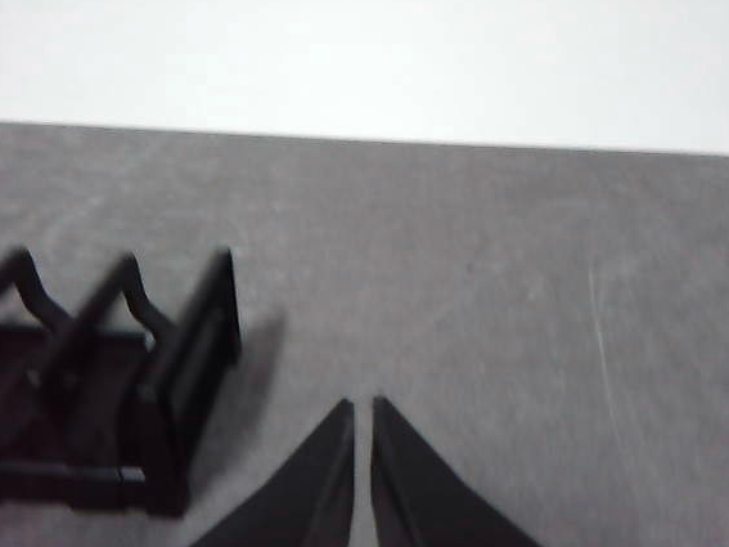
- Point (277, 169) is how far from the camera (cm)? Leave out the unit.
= 62.4
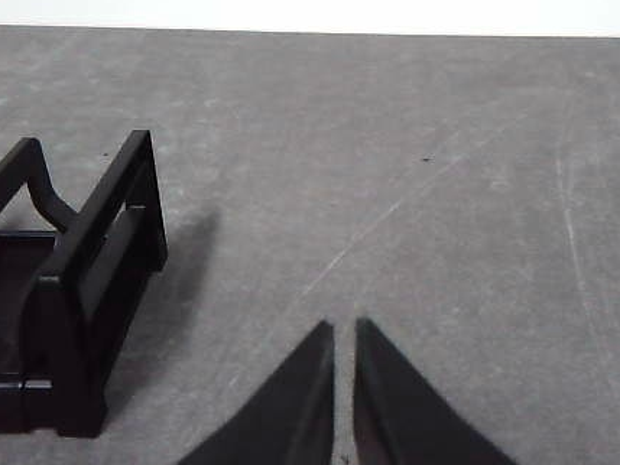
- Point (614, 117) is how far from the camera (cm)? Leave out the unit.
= 52.1
